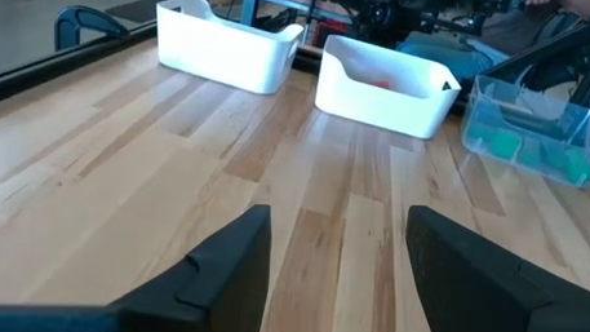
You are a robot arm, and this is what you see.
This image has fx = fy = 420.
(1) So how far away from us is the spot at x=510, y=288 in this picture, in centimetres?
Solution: 6 centimetres.
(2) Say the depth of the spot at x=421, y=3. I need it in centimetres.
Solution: 56 centimetres.
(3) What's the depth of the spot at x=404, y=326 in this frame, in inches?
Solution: 12 inches.
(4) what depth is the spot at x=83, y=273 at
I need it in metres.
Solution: 0.27 metres.
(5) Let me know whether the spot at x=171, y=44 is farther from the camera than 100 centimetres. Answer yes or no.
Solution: No.
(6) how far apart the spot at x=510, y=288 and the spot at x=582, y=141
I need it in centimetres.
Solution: 70 centimetres.
